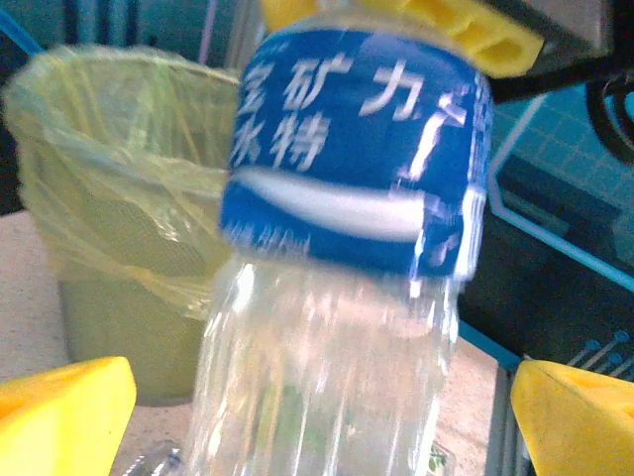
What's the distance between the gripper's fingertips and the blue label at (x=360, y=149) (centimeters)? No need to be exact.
6
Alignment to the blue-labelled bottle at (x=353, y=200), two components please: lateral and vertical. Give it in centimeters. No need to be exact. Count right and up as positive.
1, 5
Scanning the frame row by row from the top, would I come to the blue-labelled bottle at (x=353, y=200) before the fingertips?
yes
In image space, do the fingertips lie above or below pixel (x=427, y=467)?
above
